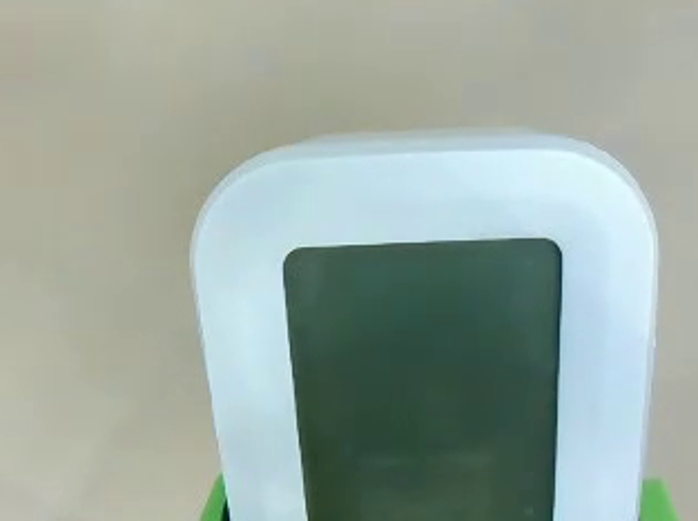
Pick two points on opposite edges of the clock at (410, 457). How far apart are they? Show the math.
Actual size ≈ 6.1 cm
Opposite edges: (222, 456), (641, 459)
Apparent size = sqrt((641 - 222)^2 + (459 - 456)^2) = 419 px
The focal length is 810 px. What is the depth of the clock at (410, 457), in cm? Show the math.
Distance = focal length * actual size / apparent size = 810 * 6.1 / 419 = 11.8 cm
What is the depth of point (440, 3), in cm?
29.3
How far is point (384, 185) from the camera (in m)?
0.10
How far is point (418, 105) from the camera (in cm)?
30.3
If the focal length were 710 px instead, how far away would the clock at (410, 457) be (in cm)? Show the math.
Distance = focal length * actual size / apparent size = 710 * 6.1 / 419 = 10.3 cm
